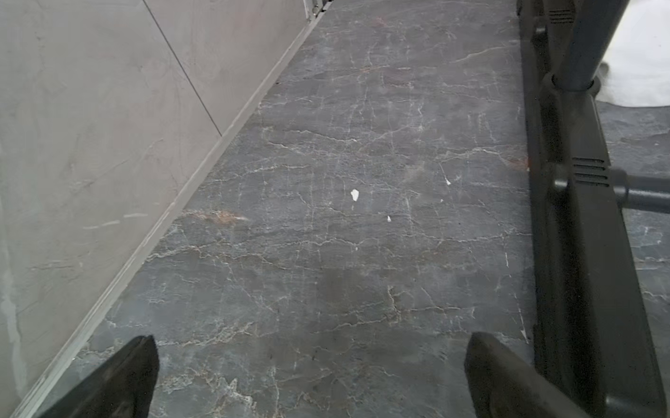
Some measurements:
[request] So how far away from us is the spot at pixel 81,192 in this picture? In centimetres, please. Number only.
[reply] 25.9
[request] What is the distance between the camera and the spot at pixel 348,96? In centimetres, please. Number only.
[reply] 32.4
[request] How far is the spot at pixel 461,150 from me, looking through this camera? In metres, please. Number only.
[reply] 0.262
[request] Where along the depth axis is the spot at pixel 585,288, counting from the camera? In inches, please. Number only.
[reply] 6.3
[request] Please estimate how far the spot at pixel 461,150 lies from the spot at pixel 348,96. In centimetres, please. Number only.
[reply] 12.6
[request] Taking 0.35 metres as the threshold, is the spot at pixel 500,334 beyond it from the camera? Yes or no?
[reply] no
